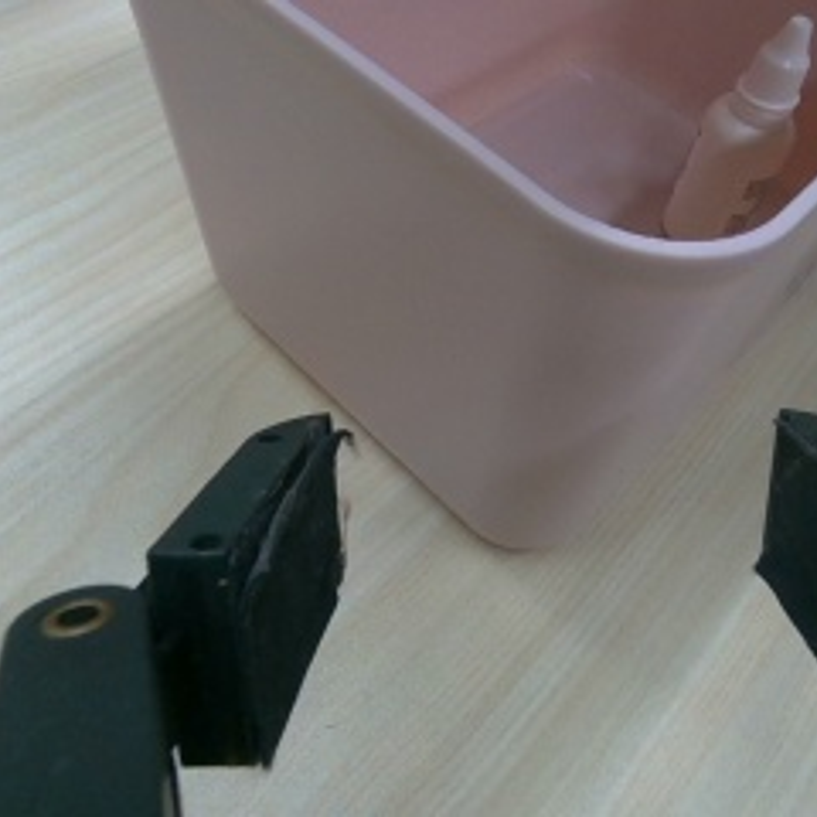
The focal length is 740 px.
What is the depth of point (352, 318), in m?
0.171
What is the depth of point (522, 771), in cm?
17.8
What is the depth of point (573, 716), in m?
0.187
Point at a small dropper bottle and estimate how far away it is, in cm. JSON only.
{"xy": [743, 134], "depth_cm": 23.4}
